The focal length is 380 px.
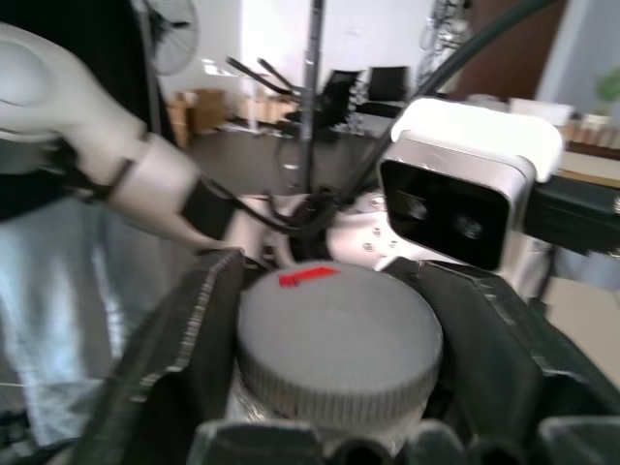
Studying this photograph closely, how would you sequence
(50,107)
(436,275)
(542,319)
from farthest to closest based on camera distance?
(50,107), (436,275), (542,319)

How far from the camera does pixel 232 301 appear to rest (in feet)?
0.282

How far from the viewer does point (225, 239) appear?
10.95 inches

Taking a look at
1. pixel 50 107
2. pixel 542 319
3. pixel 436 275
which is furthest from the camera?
pixel 50 107

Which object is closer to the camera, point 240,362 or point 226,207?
point 240,362

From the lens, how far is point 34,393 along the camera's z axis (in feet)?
2.559

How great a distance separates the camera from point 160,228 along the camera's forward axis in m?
0.267

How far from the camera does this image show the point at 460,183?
0.363ft

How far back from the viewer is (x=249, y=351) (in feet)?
0.247

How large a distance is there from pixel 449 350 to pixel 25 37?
10.27 inches

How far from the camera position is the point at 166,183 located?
260 mm

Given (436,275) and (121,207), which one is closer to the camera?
(436,275)

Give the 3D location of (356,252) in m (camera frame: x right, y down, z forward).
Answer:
(0.030, 0.012, 0.230)

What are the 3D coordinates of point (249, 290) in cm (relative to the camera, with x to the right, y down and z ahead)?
(-1.4, 1.5, 9.7)

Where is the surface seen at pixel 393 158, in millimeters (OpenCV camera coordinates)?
(27, -23, 120)

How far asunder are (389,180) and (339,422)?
8.2 cm

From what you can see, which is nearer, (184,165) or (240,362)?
(240,362)

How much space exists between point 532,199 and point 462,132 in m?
0.032

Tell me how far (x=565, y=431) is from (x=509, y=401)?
12 mm

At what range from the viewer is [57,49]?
0.732 ft

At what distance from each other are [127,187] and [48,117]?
0.187 feet

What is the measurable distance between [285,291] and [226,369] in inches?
1.00

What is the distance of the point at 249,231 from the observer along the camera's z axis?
0.923 ft
